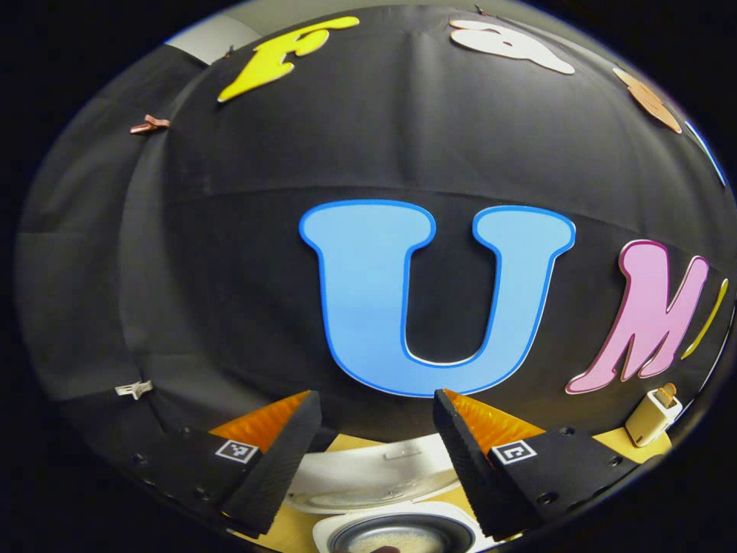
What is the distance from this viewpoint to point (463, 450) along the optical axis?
0.241 ft

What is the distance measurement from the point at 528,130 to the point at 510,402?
0.443 meters

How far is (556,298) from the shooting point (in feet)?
0.787

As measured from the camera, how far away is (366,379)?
33.6 cm

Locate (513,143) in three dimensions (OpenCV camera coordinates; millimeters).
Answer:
(164, -177, 209)

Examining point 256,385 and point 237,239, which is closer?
point 237,239

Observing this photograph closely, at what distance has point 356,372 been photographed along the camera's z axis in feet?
1.108

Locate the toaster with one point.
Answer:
[649, 417]

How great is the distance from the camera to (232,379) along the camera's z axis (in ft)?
1.468

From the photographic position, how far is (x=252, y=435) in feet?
0.258

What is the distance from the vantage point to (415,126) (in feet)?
0.775

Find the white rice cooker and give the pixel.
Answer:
(394, 531)

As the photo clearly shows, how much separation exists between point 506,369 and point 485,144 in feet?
1.077

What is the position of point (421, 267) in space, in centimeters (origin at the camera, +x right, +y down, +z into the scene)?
(6.0, -1.2, 27.7)

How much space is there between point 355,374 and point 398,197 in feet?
0.923

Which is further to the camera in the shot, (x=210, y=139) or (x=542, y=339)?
(x=210, y=139)

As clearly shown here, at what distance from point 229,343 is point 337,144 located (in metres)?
0.433

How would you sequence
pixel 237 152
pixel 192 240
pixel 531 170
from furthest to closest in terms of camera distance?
1. pixel 192 240
2. pixel 237 152
3. pixel 531 170

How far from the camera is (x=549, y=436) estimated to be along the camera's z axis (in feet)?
0.181
